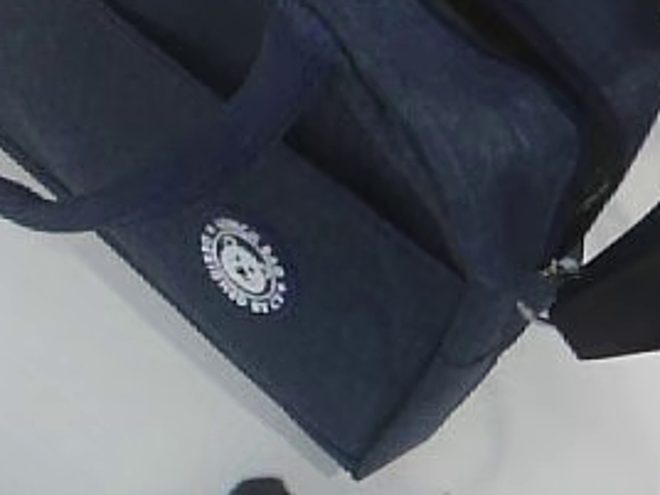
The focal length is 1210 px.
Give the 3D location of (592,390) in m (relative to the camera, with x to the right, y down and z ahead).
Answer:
(0.097, 0.053, 0.443)

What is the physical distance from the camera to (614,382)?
0.444m

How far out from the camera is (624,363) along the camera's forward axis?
1.468ft

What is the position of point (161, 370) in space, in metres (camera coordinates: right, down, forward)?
(-0.059, 0.043, 0.435)

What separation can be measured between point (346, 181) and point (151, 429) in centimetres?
17.6

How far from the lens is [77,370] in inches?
17.04

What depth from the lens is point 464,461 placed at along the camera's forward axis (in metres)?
0.428

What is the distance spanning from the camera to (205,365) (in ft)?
1.433

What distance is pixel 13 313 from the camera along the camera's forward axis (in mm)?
440

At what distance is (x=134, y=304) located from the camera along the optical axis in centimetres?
44.4

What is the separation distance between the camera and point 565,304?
12.19 inches
